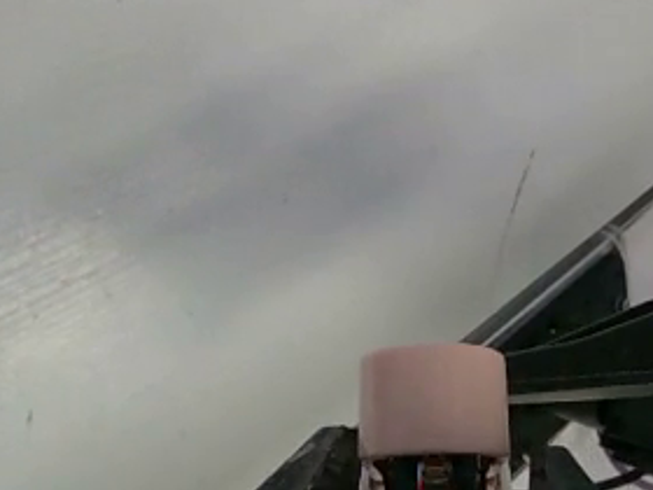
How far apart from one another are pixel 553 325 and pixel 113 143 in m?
0.33

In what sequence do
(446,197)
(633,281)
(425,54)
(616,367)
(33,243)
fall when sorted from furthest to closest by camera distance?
(633,281), (446,197), (425,54), (33,243), (616,367)

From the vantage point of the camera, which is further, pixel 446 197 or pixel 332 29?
pixel 446 197

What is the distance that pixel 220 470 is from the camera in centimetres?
44.1

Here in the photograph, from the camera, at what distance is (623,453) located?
526 mm

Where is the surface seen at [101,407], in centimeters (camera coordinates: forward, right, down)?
(39.2, -9.1, 6.8)

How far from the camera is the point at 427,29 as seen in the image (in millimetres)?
481

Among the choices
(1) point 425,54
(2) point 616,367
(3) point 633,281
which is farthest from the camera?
(3) point 633,281

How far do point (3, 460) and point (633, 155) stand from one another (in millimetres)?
465

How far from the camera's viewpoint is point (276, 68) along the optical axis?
421 millimetres

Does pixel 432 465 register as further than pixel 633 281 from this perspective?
No

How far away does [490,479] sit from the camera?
0.12 m

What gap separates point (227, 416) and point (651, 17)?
0.41m

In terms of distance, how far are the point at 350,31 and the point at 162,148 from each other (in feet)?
0.37

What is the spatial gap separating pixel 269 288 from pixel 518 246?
0.20 meters

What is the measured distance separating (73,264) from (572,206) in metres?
0.35

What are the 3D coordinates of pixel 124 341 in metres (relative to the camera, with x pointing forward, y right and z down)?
(0.394, -0.082, 0.041)

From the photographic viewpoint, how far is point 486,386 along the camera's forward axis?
12.9 centimetres

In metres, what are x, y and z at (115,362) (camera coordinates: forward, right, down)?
(0.393, -0.085, 0.049)

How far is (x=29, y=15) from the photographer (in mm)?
348

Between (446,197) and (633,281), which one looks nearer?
(446,197)

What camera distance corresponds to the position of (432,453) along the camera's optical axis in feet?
0.41

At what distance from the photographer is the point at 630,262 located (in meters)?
0.66
